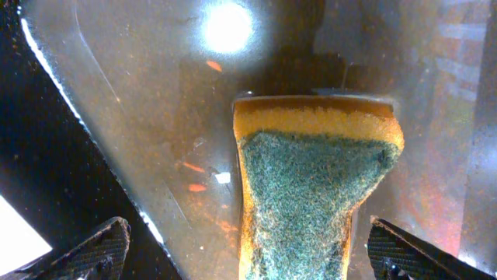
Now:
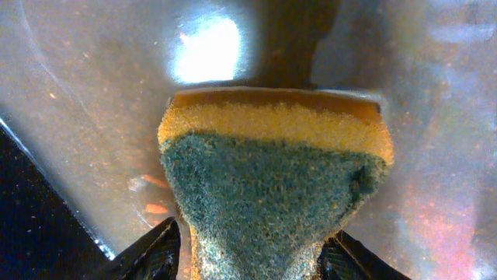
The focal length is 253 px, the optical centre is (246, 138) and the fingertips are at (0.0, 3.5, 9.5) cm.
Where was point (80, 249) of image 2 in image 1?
[129, 218]
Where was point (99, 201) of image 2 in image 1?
[146, 180]
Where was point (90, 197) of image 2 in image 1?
[139, 177]
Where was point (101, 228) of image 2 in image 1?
[145, 202]
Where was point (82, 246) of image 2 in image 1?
[130, 216]
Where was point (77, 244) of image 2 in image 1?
[126, 215]
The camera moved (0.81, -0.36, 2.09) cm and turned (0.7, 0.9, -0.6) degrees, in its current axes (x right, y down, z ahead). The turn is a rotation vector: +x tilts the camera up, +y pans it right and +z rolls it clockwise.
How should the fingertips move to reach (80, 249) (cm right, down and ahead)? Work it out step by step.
Same point in image 1: (129, 218)
Lens distortion: small
With the camera's turn undone = (129, 218) rotated by (-0.7, -0.9, 0.6) degrees = (123, 221)
Parallax in x = 123 − 80 = 43 px
Pixels from centre = 123 − 246 = -123 px
Depth = (focal length × move right − pixels from centre × move ahead) ÷ parallax = (253 × 0.81 − (-123) × 2.09) ÷ 43 = (204.93 − (-257.07)) ÷ 43 = 462 ÷ 43 = 10.7 cm
Right of the camera = (x − centre x) × depth ÷ focal length = (80 − 246) × 10.7 ÷ 253 = -7.0 cm
Down from the camera = (y − centre y) × depth ÷ focal length = (249 − 138) × 10.7 ÷ 253 = 4.7 cm
From the fingertips = (right, down, depth) − fingertips = (-7.0, 4.7, 10.7) − (0.0, 3.5, 9.5) = (-7.0, 1.2, 1.2) cm
Would closing now pinch that exact spot? no
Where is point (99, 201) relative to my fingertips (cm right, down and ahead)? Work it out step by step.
Same point in image 1: (146, 180)
Lens distortion: small
With the camera's turn undone = (146, 180) rotated by (-0.7, -0.9, 0.6) degrees = (141, 182)
Parallax in x = 141 − 99 = 42 px
Pixels from centre = 141 − 246 = -105 px
Depth = (focal length × move right − pixels from centre × move ahead) ÷ parallax = (253 × 0.81 − (-105) × 2.09) ÷ 42 = (204.93 − (-219.45)) ÷ 42 = 424.38 ÷ 42 = 10.1 cm
Right of the camera = (x − centre x) × depth ÷ focal length = (99 − 246) × 10.1 ÷ 253 = -5.9 cm
Down from the camera = (y − centre y) × depth ÷ focal length = (201 − 138) × 10.1 ÷ 253 = 2.5 cm
From the fingertips = (right, down, depth) − fingertips = (-5.9, 2.5, 10.1) − (0.0, 3.5, 9.5) = (-5.9, -1.0, 0.6) cm
Would closing now pinch that exact spot? no
